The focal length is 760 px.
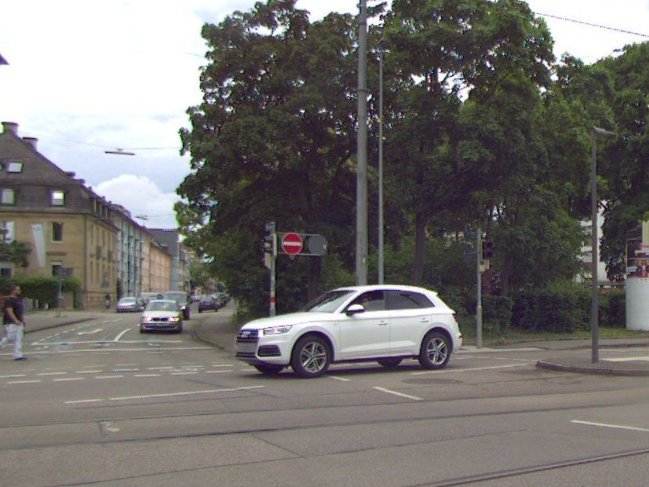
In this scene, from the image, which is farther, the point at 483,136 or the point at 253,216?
the point at 253,216

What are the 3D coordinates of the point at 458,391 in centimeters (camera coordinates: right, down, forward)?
(196, 207, 1092)

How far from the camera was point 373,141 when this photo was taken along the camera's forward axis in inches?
1106

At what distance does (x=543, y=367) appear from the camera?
44.8 ft

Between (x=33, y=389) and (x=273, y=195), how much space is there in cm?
1571

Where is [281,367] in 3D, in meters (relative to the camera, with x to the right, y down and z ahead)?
(-0.79, 2.30, 15.04)

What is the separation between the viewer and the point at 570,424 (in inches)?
319

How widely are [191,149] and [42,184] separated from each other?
200 feet

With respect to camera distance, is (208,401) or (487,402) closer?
(487,402)

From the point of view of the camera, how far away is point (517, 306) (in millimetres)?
31886

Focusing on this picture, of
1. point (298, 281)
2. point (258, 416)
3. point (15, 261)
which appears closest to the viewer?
point (258, 416)

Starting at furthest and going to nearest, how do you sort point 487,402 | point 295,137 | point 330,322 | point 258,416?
point 295,137 → point 330,322 → point 487,402 → point 258,416

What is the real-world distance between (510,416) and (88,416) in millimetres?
4949

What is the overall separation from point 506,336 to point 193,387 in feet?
47.4

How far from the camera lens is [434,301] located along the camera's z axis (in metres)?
15.5

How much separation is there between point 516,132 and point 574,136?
6.46 ft

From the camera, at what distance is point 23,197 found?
273ft

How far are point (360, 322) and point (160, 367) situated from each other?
4156 mm

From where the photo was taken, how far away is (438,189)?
22926 mm

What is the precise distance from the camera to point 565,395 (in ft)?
33.7

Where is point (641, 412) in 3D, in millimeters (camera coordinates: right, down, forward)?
(3858, 1986, 8755)

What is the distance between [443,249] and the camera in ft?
120

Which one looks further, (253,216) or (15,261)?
(15,261)
